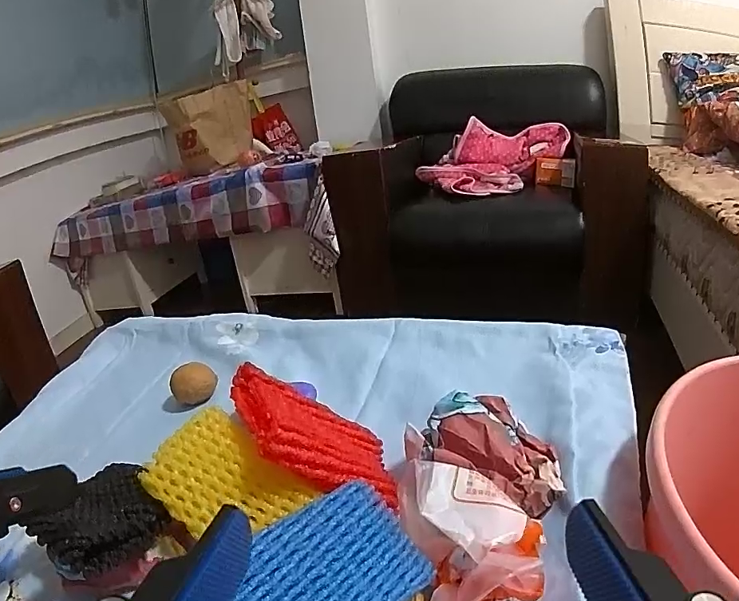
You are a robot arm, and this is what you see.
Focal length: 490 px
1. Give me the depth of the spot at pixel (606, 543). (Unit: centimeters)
About 8 cm.
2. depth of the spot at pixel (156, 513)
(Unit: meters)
Looks like 0.20 m.
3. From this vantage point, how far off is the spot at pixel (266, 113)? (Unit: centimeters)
Roughly 204 cm from the viewpoint.
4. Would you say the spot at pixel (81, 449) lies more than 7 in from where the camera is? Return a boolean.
true
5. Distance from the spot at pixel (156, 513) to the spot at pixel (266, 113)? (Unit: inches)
The distance is about 83 in.
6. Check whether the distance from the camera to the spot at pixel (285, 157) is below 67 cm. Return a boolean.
false
